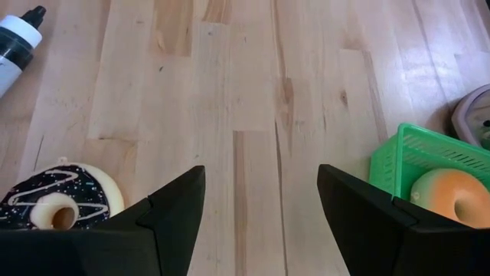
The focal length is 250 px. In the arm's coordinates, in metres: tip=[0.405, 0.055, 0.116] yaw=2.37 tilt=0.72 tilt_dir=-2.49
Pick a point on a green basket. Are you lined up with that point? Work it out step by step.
Green basket: at (419, 150)
Spot straight below the gripper: (238, 203)
Error right in the image ≈ 0.173 m
Error up in the image ≈ 0.049 m
Image right, in the arm's axes = (cos(yaw), sin(yaw)) = (cos(2.37), sin(2.37)) = (-0.717, 0.697)
Image up, in the arm's axes = (-sin(yaw), cos(yaw)) = (-0.697, -0.717)
Move = error right * image right + error up * image up = 0.173 * (-0.717, 0.697) + 0.049 * (-0.697, -0.717) = (-0.158, 0.085) m
Goal = tip + move = (0.405, 0.055) + (-0.158, 0.085) = (0.247, 0.140) m
Length of the move = sqrt((-0.158)^2 + 0.085^2) = 0.179 m
Lined up (within 0.02 m)? 0.179 >= 0.02, so no
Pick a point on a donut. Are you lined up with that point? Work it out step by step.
Donut: at (449, 192)
Spot straight below the gripper: (238, 203)
Error right in the image ≈ 0.197 m
Error up in the image ≈ 0.009 m
Image right, in the arm's axes = (cos(yaw), sin(yaw)) = (cos(2.37), sin(2.37)) = (-0.717, 0.697)
Image up, in the arm's axes = (-sin(yaw), cos(yaw)) = (-0.697, -0.717)
Move = error right * image right + error up * image up = 0.197 * (-0.717, 0.697) + 0.009 * (-0.697, -0.717) = (-0.148, 0.131) m
Goal = tip + move = (0.405, 0.055) + (-0.148, 0.131) = (0.257, 0.186) m
Length of the move = sqrt((-0.148)^2 + 0.131^2) = 0.198 m
Lined up (within 0.02 m)? 0.198 >= 0.02, so no
